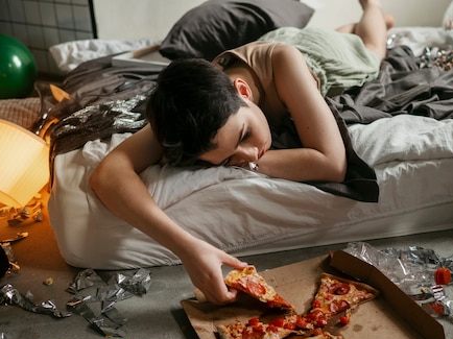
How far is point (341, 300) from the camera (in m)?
1.46
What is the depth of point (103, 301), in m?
1.55
